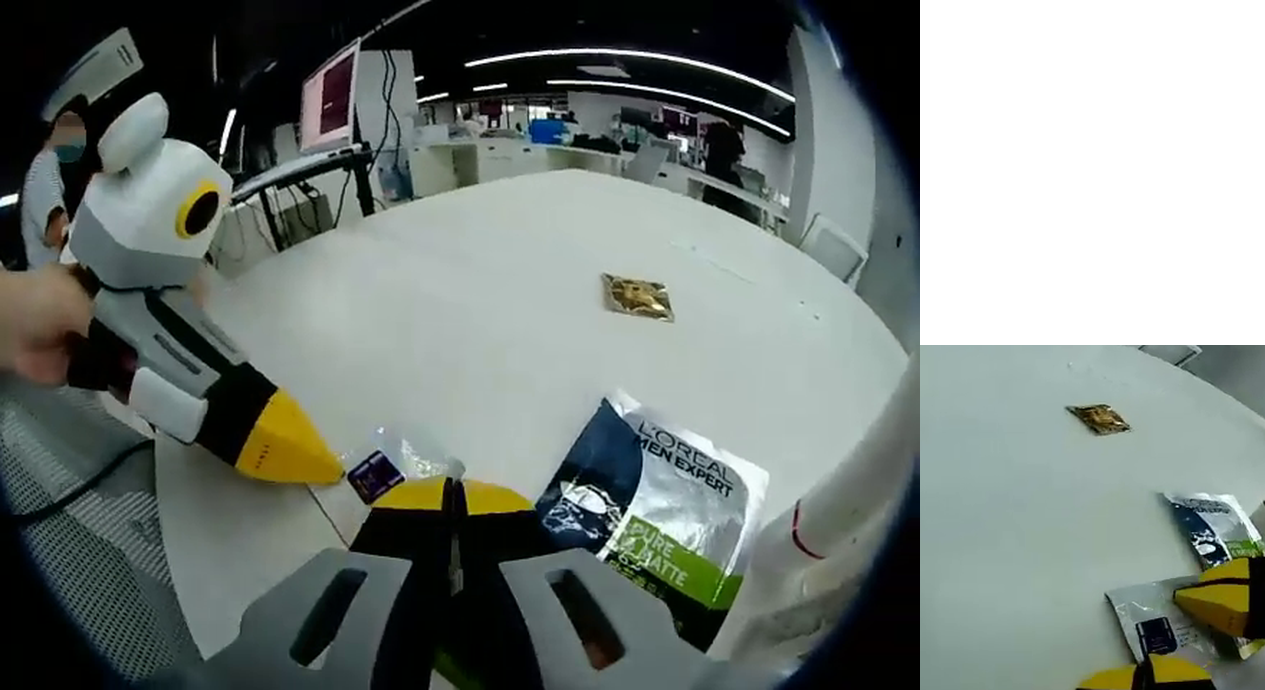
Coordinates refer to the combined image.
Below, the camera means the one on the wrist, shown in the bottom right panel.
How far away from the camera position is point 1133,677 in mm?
83

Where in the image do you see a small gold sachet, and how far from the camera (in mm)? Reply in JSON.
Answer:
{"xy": [1098, 418], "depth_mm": 277}

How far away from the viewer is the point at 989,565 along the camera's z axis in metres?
0.128

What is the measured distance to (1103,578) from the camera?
0.145m

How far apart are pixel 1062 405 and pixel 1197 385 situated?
74.9 cm

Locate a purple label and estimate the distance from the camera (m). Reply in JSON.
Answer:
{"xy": [1158, 636], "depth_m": 0.128}

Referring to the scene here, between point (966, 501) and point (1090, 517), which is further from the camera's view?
point (1090, 517)

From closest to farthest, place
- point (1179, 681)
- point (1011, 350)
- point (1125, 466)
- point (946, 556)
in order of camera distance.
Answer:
point (1179, 681) < point (946, 556) < point (1125, 466) < point (1011, 350)

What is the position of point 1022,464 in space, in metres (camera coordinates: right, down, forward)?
(-0.056, -0.042, 0.188)

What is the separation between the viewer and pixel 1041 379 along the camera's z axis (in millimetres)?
319

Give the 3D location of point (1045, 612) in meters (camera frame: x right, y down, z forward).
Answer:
(-0.026, 0.048, 0.121)

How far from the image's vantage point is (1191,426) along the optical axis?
38.8 cm

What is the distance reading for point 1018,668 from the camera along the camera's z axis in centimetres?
9.8

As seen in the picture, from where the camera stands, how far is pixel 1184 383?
0.692 metres

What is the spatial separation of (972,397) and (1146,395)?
12.26 inches

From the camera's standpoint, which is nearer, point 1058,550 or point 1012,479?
point 1058,550

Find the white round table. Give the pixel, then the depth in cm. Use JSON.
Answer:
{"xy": [941, 523], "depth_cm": 13.4}

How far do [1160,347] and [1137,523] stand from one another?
1.180 m

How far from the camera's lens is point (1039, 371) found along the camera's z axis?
0.340 m

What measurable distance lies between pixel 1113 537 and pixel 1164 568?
4.1 centimetres
